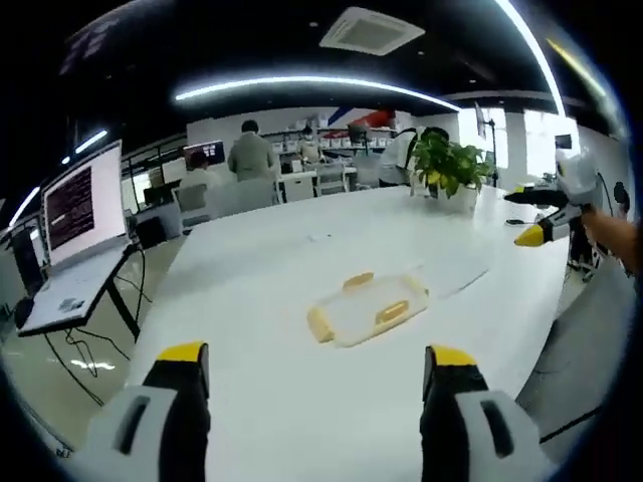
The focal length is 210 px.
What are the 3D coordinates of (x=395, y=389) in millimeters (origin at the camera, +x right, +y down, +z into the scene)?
(87, 158, 191)

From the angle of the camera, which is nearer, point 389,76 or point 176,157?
point 389,76

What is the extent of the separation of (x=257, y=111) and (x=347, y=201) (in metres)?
5.436

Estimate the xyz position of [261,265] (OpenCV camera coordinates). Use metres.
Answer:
(-0.138, 0.039, 0.507)

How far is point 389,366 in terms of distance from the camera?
223 mm

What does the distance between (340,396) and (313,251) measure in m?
0.388

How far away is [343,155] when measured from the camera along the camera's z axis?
5399 mm

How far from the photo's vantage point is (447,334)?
0.802 ft

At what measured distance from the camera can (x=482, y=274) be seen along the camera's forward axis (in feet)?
1.149

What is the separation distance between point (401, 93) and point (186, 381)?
682.7 centimetres

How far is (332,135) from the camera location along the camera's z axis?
18.470 feet

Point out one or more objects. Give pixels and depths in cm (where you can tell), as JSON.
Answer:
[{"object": "stand", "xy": [121, 305]}, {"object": "plant", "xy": [445, 166], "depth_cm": 66.4}, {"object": "clear plastic container", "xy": [368, 307]}, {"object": "white table", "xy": [251, 291], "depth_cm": 40.7}]

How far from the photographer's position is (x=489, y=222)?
615 mm

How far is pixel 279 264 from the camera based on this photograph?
50.1 cm

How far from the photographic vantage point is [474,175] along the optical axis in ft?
2.097

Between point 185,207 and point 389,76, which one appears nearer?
point 185,207

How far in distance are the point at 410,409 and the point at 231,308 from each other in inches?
13.00

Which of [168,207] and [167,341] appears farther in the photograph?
[168,207]
